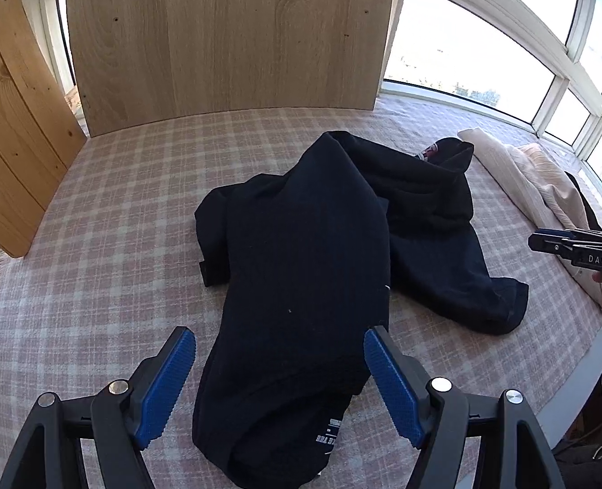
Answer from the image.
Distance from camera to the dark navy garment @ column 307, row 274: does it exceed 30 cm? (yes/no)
No

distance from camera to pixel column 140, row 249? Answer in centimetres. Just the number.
25.0

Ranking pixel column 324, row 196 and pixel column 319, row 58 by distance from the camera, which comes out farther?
pixel column 319, row 58

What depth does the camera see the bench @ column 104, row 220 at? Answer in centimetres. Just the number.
26.4

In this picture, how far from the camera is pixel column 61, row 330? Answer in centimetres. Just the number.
18.3

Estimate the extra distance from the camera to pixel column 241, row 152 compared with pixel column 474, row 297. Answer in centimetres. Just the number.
12.3

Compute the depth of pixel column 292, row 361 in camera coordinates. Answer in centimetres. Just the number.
16.0

